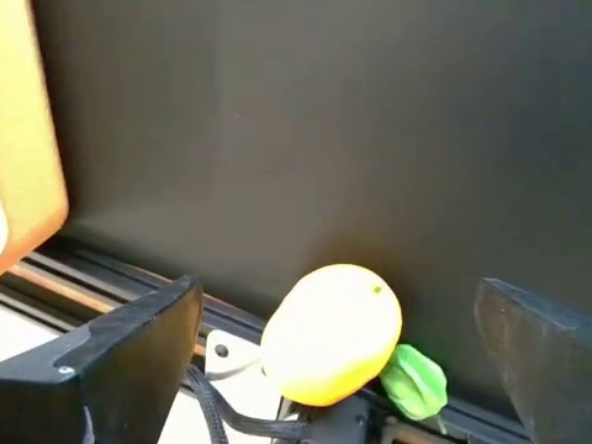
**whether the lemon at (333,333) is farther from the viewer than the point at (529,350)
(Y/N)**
Y

